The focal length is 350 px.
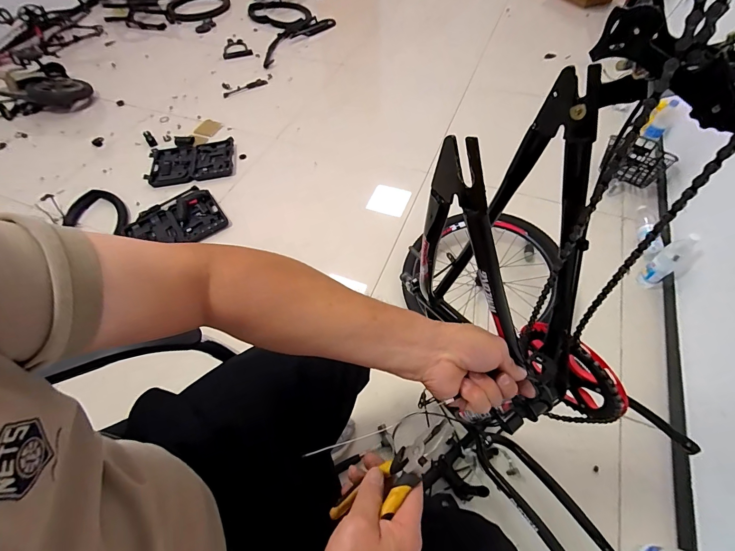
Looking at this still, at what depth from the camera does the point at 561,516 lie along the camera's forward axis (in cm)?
80.6

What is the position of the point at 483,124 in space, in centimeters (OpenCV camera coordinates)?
(78.5, -102.3, 236.2)

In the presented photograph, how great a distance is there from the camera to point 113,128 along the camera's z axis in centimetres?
171.9

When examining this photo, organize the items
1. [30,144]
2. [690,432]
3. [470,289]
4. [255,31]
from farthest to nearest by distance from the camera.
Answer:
[255,31]
[30,144]
[470,289]
[690,432]

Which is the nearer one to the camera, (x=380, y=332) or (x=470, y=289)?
(x=380, y=332)

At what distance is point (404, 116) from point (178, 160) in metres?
1.47

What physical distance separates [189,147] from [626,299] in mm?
1906

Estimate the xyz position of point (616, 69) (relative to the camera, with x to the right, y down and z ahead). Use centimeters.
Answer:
(19.5, -16.1, 27.2)

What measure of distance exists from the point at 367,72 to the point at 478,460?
7.568ft

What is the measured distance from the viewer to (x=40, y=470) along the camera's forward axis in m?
0.21

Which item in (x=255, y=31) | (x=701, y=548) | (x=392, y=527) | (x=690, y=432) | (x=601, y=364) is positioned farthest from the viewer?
(x=255, y=31)

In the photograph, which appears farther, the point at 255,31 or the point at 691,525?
the point at 255,31

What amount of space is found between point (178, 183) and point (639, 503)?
1.90 meters

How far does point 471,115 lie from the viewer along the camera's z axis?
2.32 m

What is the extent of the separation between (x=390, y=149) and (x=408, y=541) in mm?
2355

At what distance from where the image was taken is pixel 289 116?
6.144 feet

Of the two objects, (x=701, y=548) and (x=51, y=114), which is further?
(x=51, y=114)

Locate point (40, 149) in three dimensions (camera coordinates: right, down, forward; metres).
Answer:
(-1.565, -0.603, 1.663)

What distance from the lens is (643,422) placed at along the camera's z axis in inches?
36.02

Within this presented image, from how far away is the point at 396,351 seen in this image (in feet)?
1.14

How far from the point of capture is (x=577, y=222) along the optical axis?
350mm

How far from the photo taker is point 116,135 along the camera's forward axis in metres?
1.70

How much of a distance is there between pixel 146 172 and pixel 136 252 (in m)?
1.57
